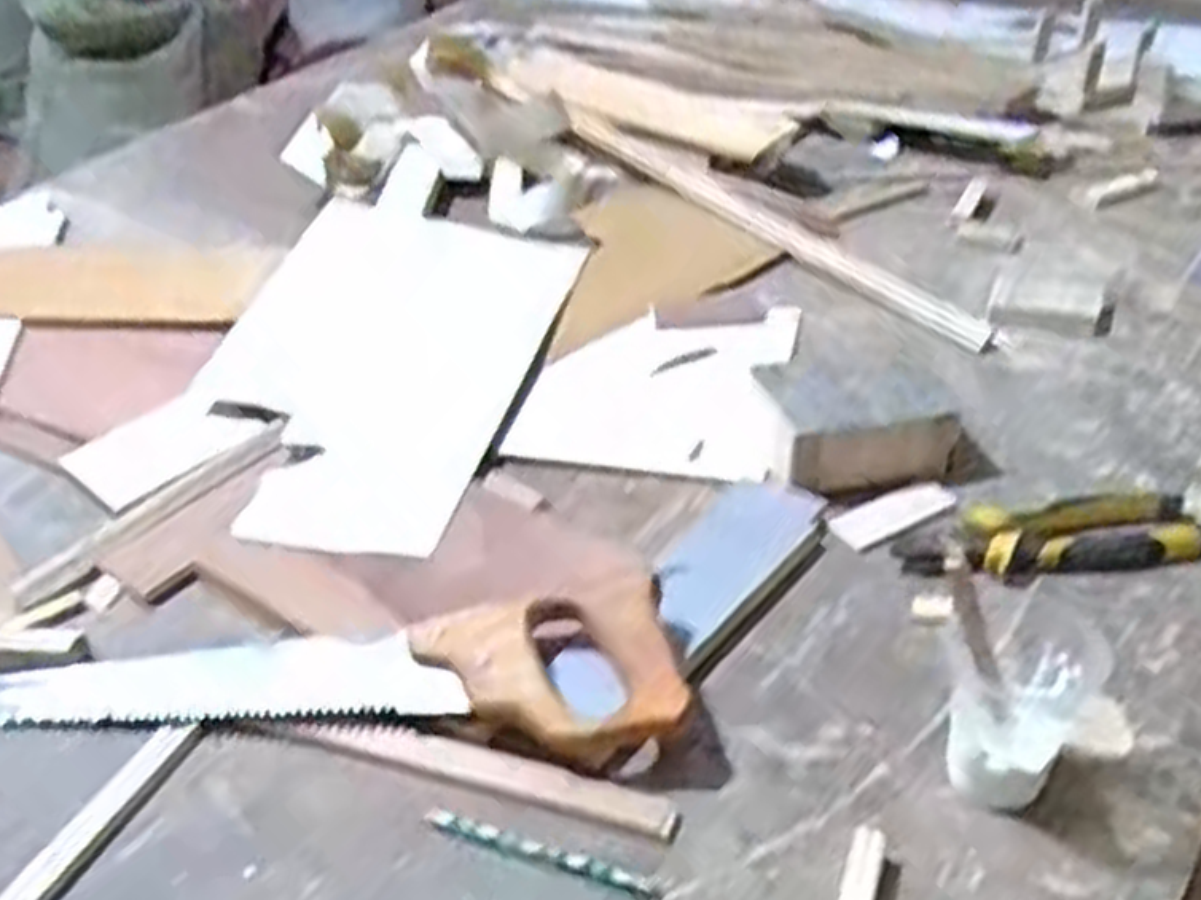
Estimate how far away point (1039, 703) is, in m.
0.57
